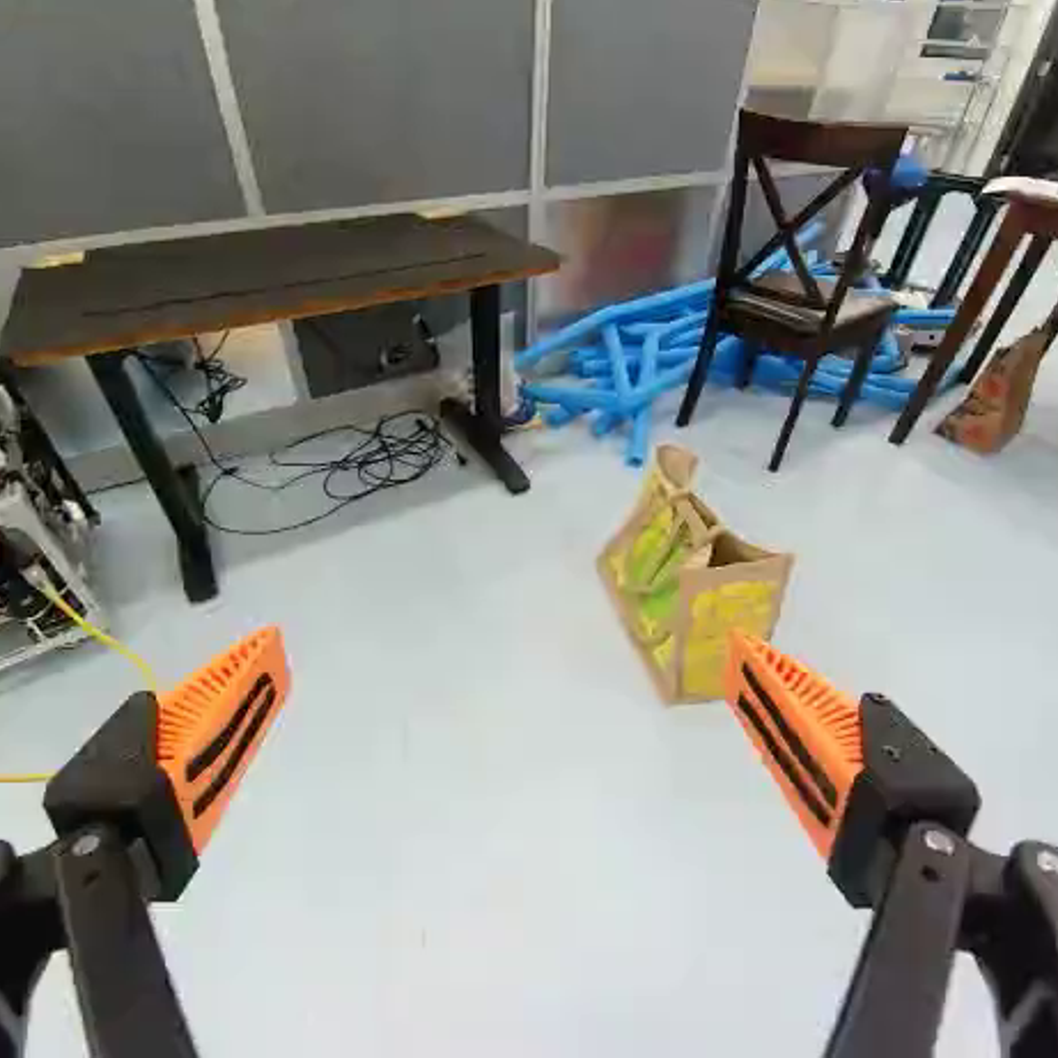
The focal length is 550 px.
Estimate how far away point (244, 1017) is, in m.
0.747
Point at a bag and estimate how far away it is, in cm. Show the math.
Pixel: (988, 416)
Edges: (964, 445), (1052, 334)
Apparent size = √((1052 − 964)² + (445 − 334)²) = 142 px
Real size ≈ 48.3 cm
Distance = focal length × real size ÷ apparent size = 550 × 48.3 ÷ 142 = 187.1 cm
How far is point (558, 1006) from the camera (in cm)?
76.5
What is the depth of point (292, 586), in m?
1.372
